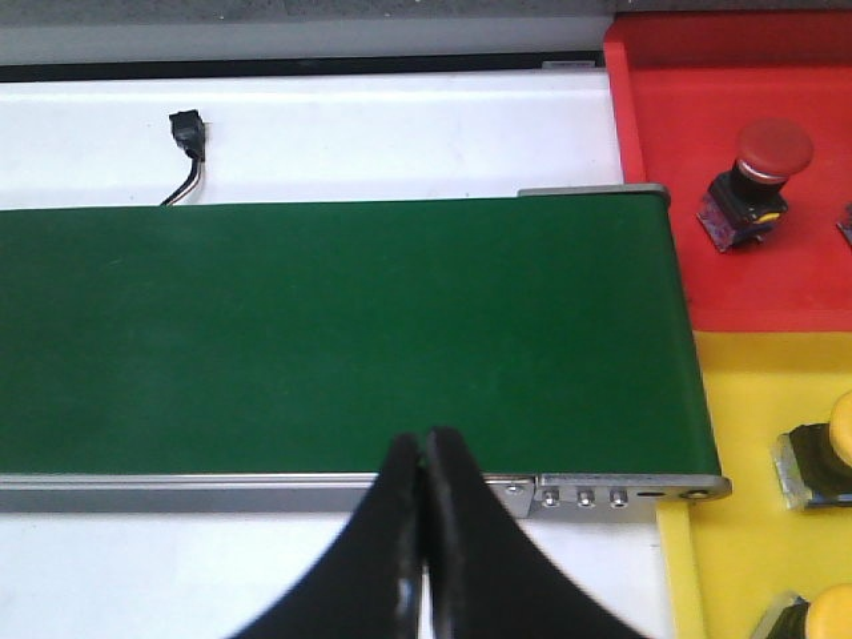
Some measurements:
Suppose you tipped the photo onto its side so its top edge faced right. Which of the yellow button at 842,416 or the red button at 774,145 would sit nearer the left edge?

the yellow button

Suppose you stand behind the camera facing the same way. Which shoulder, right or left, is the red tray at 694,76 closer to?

right

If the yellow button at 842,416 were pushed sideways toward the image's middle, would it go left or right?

left

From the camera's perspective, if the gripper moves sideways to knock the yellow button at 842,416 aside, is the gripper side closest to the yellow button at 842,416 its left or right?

right

